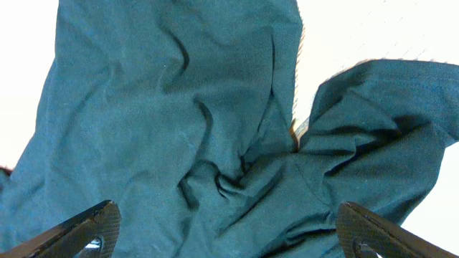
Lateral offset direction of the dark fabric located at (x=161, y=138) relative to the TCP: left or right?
Pretty sure it's left.
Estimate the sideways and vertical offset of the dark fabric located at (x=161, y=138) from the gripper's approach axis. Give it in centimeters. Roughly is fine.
Shift 7 centimeters to the left and 4 centimeters down.
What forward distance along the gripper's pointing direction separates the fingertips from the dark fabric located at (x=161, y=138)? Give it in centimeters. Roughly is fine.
It's 14 centimeters.
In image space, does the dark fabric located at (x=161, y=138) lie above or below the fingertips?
In the picture, the dark fabric located at (x=161, y=138) is above the fingertips.
